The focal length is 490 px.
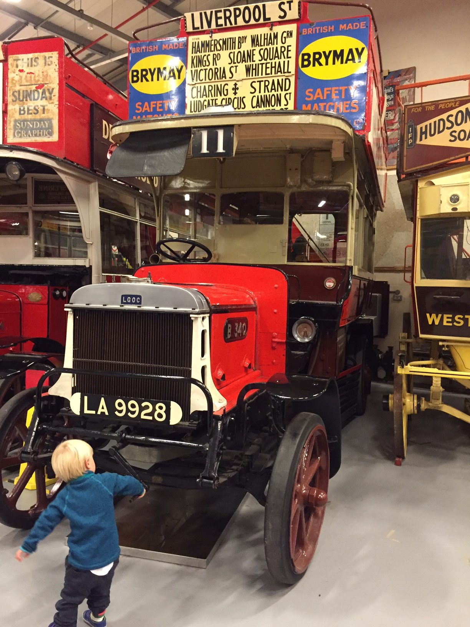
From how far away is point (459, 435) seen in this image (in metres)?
4.77

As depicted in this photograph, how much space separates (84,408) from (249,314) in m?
1.13

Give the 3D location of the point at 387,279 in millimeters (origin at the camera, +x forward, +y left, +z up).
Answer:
(7734, -2407, 536)

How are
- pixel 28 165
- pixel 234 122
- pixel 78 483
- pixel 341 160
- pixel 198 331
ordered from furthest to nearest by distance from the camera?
1. pixel 28 165
2. pixel 341 160
3. pixel 234 122
4. pixel 198 331
5. pixel 78 483

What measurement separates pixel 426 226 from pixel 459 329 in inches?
34.4

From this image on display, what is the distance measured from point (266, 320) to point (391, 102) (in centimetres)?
770

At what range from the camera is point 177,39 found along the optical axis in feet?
15.4

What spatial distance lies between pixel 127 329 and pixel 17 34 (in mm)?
9702

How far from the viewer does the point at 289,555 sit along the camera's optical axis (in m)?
2.21

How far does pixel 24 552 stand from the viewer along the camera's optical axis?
186 centimetres

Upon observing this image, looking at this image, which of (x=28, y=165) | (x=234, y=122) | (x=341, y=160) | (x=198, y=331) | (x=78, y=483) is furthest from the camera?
(x=28, y=165)

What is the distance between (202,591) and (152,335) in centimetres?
124

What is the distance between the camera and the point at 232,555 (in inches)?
104

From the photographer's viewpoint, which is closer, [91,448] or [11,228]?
[91,448]

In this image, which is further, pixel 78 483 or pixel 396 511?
pixel 396 511

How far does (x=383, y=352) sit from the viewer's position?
24.9 ft

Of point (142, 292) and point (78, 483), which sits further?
point (142, 292)

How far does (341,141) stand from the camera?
3.59m

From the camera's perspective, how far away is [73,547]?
1.87 meters

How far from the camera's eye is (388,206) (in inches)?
307

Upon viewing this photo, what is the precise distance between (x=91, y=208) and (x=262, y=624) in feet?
13.3

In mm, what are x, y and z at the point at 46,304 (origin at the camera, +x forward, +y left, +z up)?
(4691, 1802, 86)

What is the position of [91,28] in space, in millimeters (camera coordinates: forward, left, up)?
(9875, 2896, 5741)
